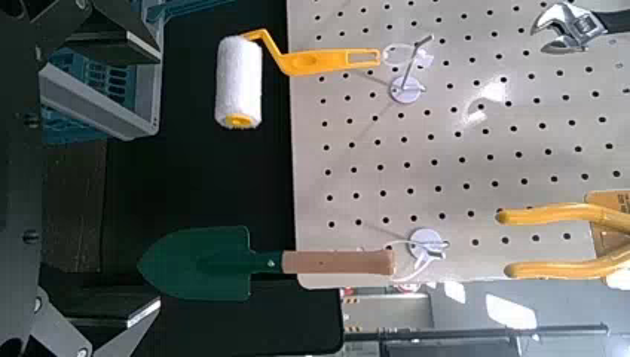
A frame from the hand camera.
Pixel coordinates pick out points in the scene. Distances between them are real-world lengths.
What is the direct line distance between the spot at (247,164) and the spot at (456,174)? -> Roughly 24.2 cm.
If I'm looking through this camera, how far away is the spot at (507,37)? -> Approximately 36.4 cm.
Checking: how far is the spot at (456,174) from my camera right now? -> The camera is 34.0 cm from the spot at (456,174).
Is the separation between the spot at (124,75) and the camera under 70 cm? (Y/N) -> Y
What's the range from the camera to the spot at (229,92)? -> About 29.4 cm from the camera.
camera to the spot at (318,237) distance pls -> About 34.7 cm from the camera.
